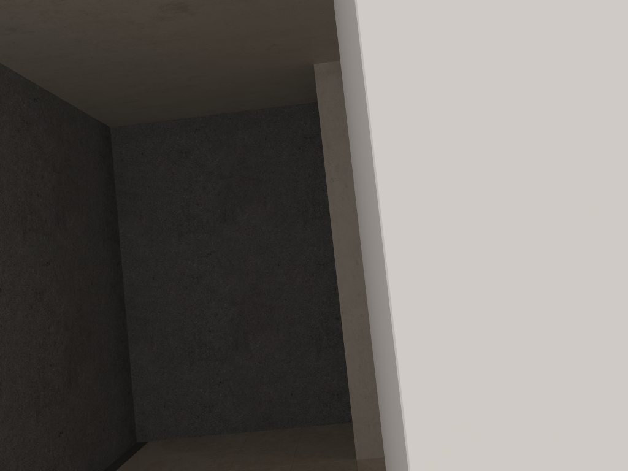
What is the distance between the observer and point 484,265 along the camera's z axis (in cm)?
43

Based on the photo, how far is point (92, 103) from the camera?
12.4ft

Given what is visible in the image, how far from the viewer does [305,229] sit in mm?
4241

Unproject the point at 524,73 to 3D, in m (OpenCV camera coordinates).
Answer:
(0.17, -0.13, 0.44)

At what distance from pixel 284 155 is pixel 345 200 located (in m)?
1.04

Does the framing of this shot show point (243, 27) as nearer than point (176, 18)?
No

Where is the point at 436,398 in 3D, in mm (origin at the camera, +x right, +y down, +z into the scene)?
(97, 129, 428)

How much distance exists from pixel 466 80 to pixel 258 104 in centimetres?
390

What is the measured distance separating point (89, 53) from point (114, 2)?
1.96 ft

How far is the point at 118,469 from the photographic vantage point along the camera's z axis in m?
3.63

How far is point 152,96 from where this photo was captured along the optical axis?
3.78 meters

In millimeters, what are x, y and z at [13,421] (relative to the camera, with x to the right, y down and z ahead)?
(-1530, 946, 2765)

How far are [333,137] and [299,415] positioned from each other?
7.02 feet

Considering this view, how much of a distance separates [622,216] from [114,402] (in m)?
4.07

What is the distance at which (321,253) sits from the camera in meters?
4.22

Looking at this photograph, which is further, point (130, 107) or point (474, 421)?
point (130, 107)

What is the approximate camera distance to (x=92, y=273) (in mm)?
3797

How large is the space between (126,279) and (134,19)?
2.25m

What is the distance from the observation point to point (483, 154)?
0.44 metres

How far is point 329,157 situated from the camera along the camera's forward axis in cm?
346

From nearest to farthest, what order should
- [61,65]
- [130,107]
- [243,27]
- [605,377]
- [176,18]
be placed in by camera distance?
[605,377]
[176,18]
[243,27]
[61,65]
[130,107]

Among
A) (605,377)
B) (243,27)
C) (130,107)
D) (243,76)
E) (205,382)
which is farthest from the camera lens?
(205,382)

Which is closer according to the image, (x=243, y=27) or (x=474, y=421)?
(x=474, y=421)
